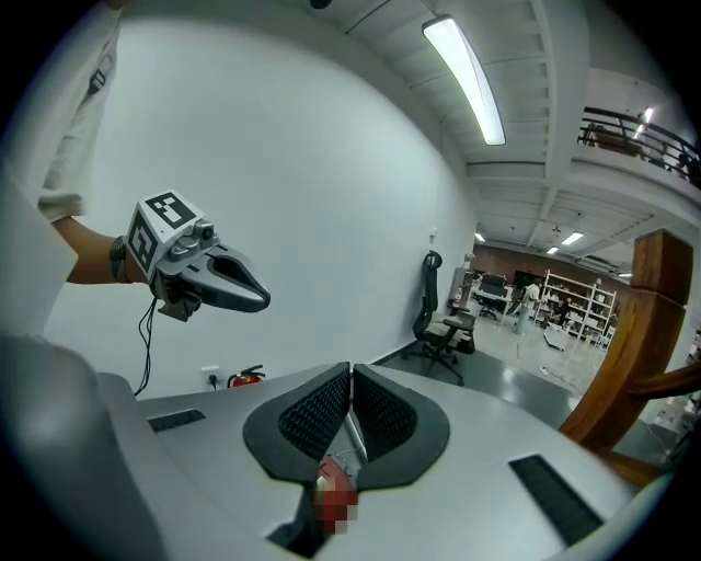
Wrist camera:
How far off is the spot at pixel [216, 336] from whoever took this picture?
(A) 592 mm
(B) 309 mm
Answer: (A) 592 mm
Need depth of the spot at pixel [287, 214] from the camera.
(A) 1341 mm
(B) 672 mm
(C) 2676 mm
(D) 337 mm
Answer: (B) 672 mm
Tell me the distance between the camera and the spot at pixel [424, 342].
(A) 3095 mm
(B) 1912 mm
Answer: (B) 1912 mm
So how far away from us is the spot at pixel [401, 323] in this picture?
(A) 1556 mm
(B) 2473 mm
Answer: (A) 1556 mm
